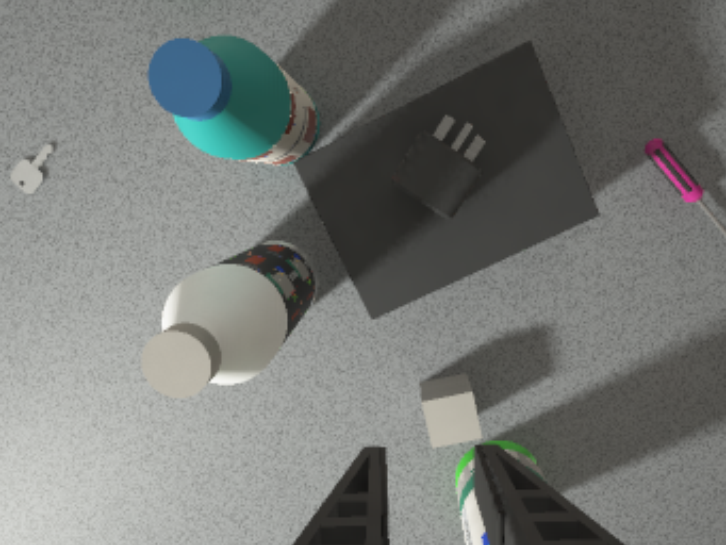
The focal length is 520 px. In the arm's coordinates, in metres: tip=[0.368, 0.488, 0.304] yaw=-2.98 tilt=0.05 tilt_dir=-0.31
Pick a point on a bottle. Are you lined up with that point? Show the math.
Bottle: pixel (231, 320)
Where the gripper would land: (410, 277)
Error right in the image ≈ -0.086 m
Error up in the image ≈ -0.001 m
Image right, in the arm's axes = (cos(yaw), sin(yaw)) = (cos(-2.98), sin(-2.98)) = (-0.987, -0.161)
Image up, in the arm's axes = (-sin(yaw), cos(yaw)) = (0.161, -0.987)
Move = error right × image right + error up × image up = -0.086 × (-0.987, -0.161) + (-0.001) × (0.161, -0.987) = (0.085, 0.015) m
New position = tip + move = (0.368, 0.488) + (0.085, 0.015) = (0.453, 0.503) m
Distance to move = √(0.085² + 0.015²) = 0.086 m
Lined up (within 0.02 m)? 0.086 ≥ 0.02, so no
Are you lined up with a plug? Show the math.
Plug: pixel (439, 169)
Where the gripper would land: (410, 277)
Error right in the image ≈ 0.016 m
Error up in the image ≈ 0.067 m
Image right, in the arm's axes = (cos(yaw), sin(yaw)) = (cos(-2.98), sin(-2.98)) = (-0.987, -0.161)
Image up, in the arm's axes = (-sin(yaw), cos(yaw)) = (0.161, -0.987)
Move = error right × image right + error up × image up = 0.016 × (-0.987, -0.161) + 0.067 × (0.161, -0.987) = (-0.005, -0.069) m
New position = tip + move = (0.368, 0.488) + (-0.005, -0.069) = (0.363, 0.419) m
Distance to move = √((-0.005)² + (-0.069)²) = 0.069 m
Lined up (within 0.02 m)? 0.069 ≥ 0.02, so no
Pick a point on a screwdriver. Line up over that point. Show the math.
Screwdriver: pixel (688, 188)
Where the gripper would land: (410, 277)
Error right in the image ≈ 0.194 m
Error up in the image ≈ 0.051 m
Image right, in the arm's axes = (cos(yaw), sin(yaw)) = (cos(-2.98), sin(-2.98)) = (-0.987, -0.161)
Image up, in the arm's axes = (-sin(yaw), cos(yaw)) = (0.161, -0.987)
Move = error right × image right + error up × image up = 0.194 × (-0.987, -0.161) + 0.051 × (0.161, -0.987) = (-0.183, -0.082) m
New position = tip + move = (0.368, 0.488) + (-0.183, -0.082) = (0.185, 0.406) m
Distance to move = √((-0.183)² + (-0.082)²) = 0.201 m
Already lined up (within 0.02 m)? 0.201 ≥ 0.02, so no
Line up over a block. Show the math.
Block: pixel (450, 409)
Where the gripper would land: (410, 277)
Error right in the image ≈ 0.028 m
Error up in the image ≈ -0.102 m
Image right, in the arm's axes = (cos(yaw), sin(yaw)) = (cos(-2.98), sin(-2.98)) = (-0.987, -0.161)
Image up, in the arm's axes = (-sin(yaw), cos(yaw)) = (0.161, -0.987)
Move = error right × image right + error up × image up = 0.028 × (-0.987, -0.161) + (-0.102) × (0.161, -0.987) = (-0.044, 0.096) m
New position = tip + move = (0.368, 0.488) + (-0.044, 0.096) = (0.324, 0.584) m
Distance to move = √((-0.044)² + 0.096²) = 0.106 m
Already lined up (within 0.02 m)? 0.106 ≥ 0.02, so no
